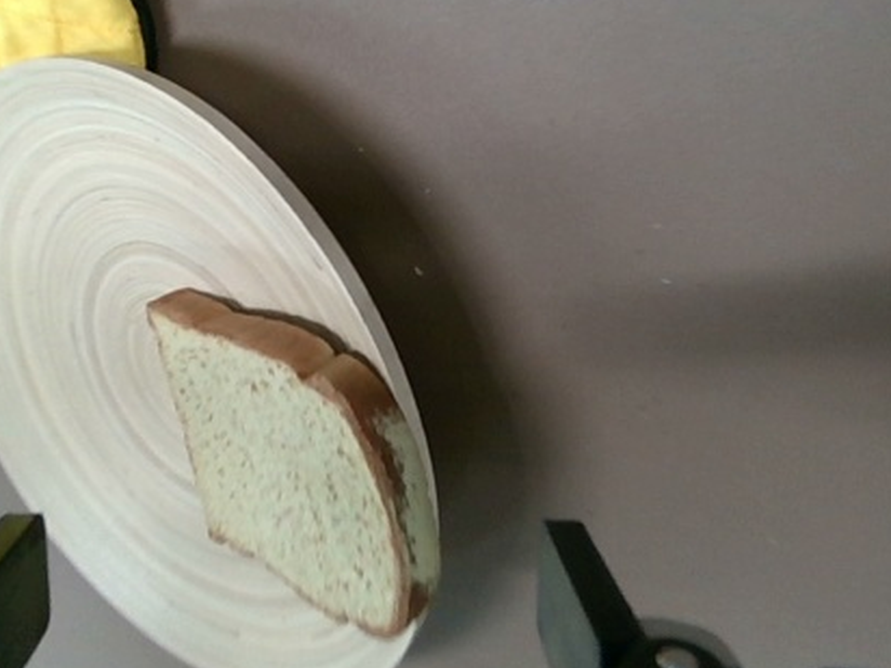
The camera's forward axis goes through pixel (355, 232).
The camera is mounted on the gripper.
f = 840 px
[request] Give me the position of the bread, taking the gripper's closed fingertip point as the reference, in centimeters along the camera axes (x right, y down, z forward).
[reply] [-1.0, 2.6, 14.1]
